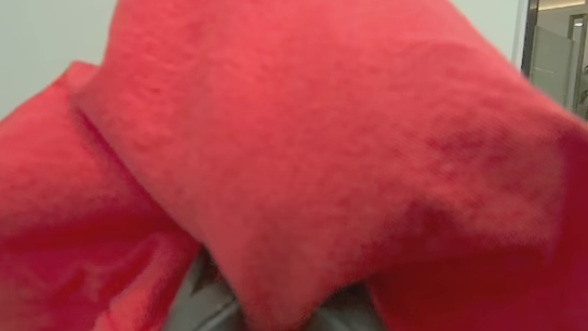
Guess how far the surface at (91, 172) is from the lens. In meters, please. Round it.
It's roughly 0.09 m from the lens.

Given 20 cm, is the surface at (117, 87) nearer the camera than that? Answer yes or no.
Yes.

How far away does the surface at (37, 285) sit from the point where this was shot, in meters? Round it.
0.09 m.

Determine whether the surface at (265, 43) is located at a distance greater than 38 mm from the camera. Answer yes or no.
Yes.

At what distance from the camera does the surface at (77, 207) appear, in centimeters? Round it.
Somewhere near 9 cm.

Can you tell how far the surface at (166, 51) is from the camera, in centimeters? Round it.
10 cm.

